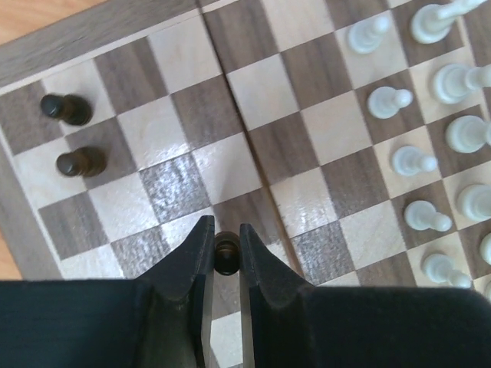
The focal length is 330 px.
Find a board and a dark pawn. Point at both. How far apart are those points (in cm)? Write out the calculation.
Board: pixel (226, 84), depth ≈ 16.8 cm
Dark pawn: pixel (68, 107), depth ≈ 14.9 cm
Offset in the image plane ≈ 7.3 cm
Depth offset = 16.8 - 14.9 = 1.9 cm
Straight-line distance = √(offset in the image plane² + depth offset²) = √(7.3² + 1.9²) = 7.5 cm
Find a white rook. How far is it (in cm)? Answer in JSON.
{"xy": [434, 18], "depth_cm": 14.9}
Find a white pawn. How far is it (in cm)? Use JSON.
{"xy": [439, 268], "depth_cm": 17.4}
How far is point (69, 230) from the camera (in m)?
0.179
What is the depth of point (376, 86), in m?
0.169
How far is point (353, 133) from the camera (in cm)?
17.2
